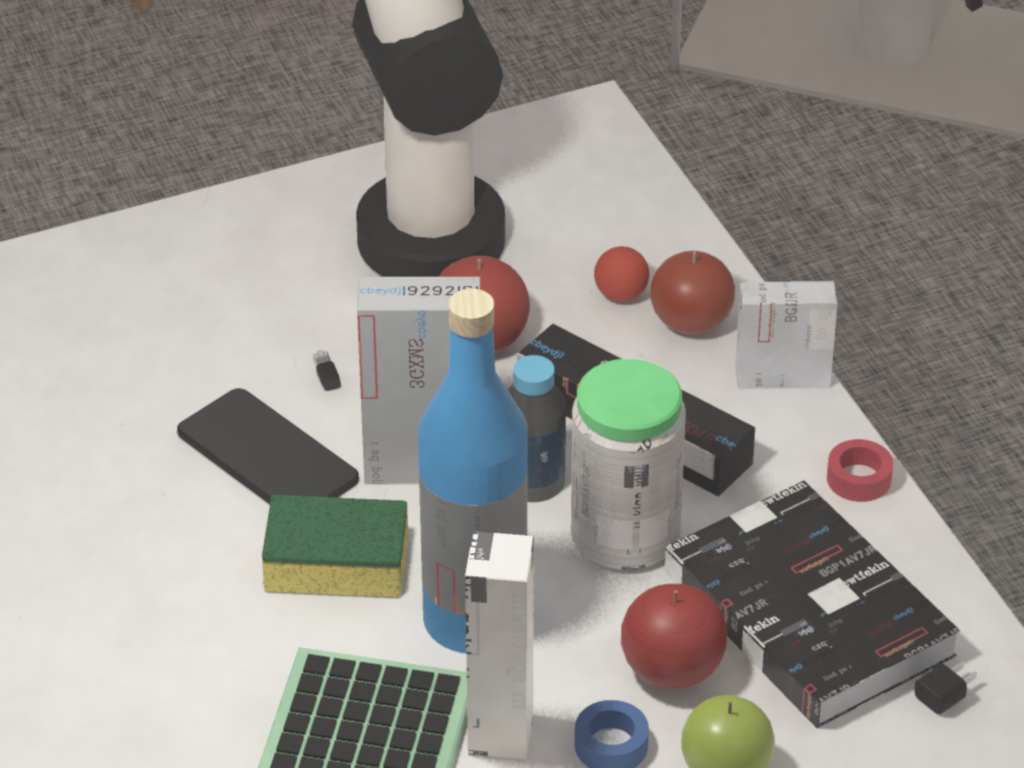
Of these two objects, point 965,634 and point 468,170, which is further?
point 468,170

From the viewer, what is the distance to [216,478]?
252.3cm

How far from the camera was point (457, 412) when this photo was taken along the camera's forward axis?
2.25 meters

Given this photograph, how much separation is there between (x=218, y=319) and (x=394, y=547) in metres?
0.33

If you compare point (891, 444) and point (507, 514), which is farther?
point (891, 444)

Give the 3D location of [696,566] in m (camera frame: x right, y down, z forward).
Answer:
(0.134, 0.133, 2.415)

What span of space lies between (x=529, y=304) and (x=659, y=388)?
0.26 m

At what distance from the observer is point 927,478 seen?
3567mm

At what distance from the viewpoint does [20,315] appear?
8.734 ft

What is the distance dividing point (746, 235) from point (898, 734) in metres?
1.59

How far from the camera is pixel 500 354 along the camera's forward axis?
2627 mm

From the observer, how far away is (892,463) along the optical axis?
2.51 m

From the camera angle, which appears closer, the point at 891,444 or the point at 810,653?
the point at 810,653

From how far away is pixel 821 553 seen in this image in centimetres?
242.5

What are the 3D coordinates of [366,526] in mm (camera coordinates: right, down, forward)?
(-107, 104, 2431)

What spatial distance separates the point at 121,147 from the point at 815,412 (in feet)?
5.29

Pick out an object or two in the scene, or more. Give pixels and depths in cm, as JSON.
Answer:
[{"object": "plug", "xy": [326, 371], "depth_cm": 259.4}, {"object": "phone", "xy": [265, 449], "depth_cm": 253.4}]

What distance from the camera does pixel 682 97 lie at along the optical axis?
406.4 centimetres
